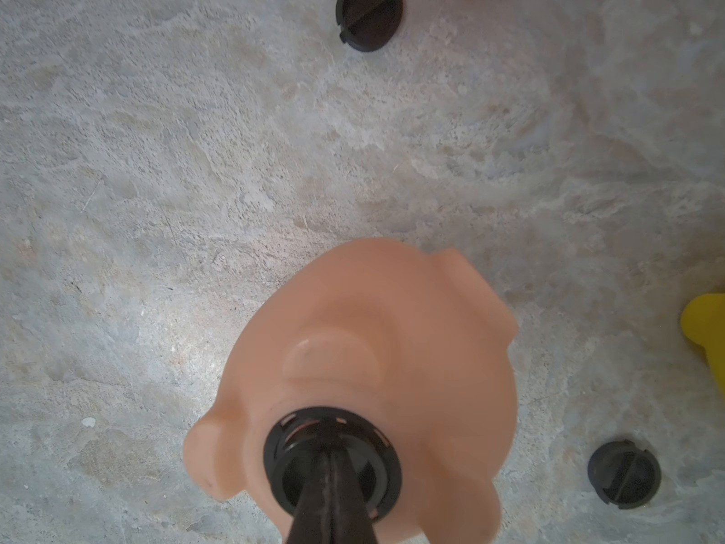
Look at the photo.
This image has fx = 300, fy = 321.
> What's the depth of the black round plug located at <284, 442> in this frame?
8.7 centimeters
> If I'm looking through this camera, how far away is point <408, 112>?
18.8 centimeters
> What distance separates point <626, 45> from the camera?
19.4 centimeters
> Now find how far point <15, 248> is from the black round plug located at <284, 442>.
22.6 centimeters
> Under 26 centimeters from the camera, point <434, 85>?
yes
> In this picture, how far from the camera is point <15, 248>?
17.3 centimeters
